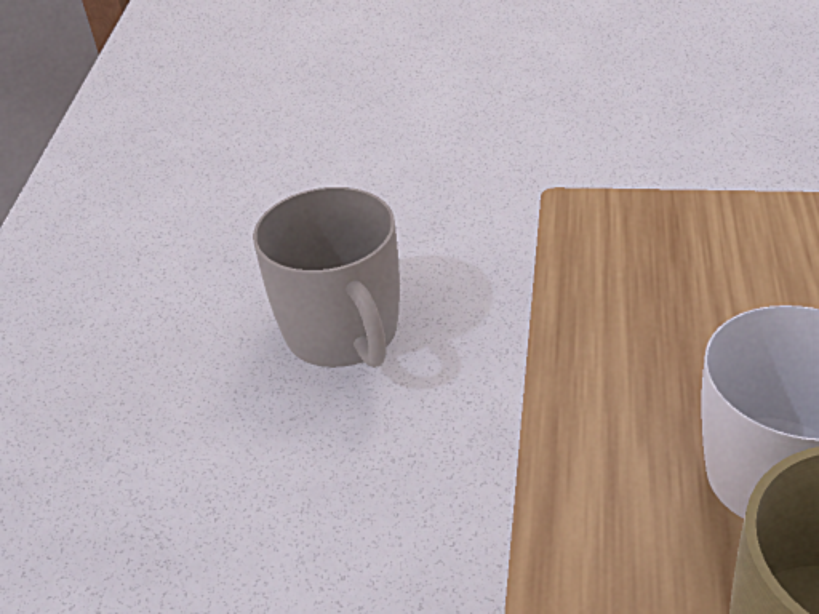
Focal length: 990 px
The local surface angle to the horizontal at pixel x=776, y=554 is 87 degrees.
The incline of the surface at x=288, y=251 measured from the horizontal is 87 degrees.
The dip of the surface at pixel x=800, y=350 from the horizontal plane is 85 degrees.
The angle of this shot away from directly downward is 49 degrees.
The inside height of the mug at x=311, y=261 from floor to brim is 0.078m.
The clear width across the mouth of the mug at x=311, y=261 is 0.080m.
